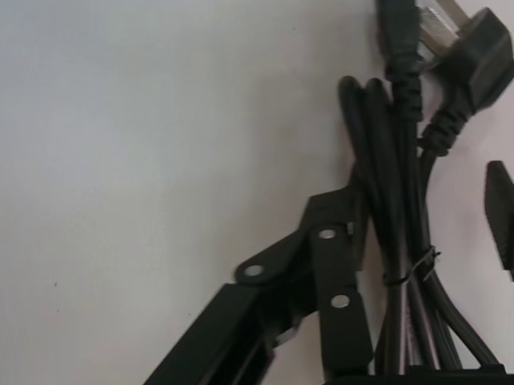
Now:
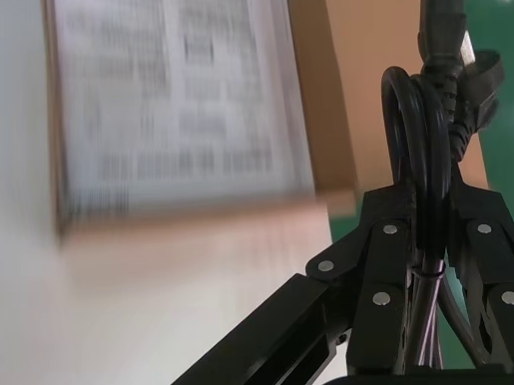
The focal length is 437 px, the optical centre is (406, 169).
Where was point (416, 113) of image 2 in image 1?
moved
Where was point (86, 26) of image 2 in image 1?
out of view
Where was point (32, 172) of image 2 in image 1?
out of view
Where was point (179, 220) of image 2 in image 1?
out of view
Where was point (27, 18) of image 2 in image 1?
out of view
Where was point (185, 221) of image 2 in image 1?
out of view
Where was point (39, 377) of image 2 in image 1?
out of view
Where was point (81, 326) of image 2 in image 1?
out of view
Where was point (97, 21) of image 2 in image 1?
out of view
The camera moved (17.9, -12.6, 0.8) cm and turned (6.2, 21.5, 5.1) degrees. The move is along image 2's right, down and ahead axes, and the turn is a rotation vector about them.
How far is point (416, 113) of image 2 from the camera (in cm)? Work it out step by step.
Same point in image 1: it moved, so can't triangulate
Estimated depth ≈ 13.7 cm
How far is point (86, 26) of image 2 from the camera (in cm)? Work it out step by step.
Same point in image 1: out of view, so can't triangulate
Estimated depth ≈ 27.1 cm
